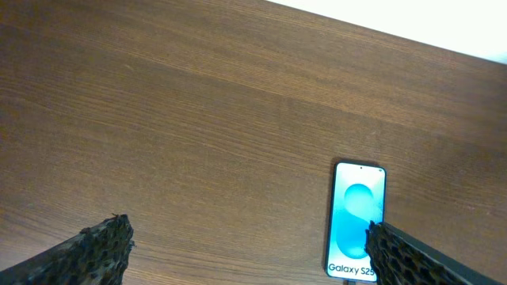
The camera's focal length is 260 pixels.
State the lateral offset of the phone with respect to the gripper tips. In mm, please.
right: 149

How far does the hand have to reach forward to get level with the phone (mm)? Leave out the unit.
222

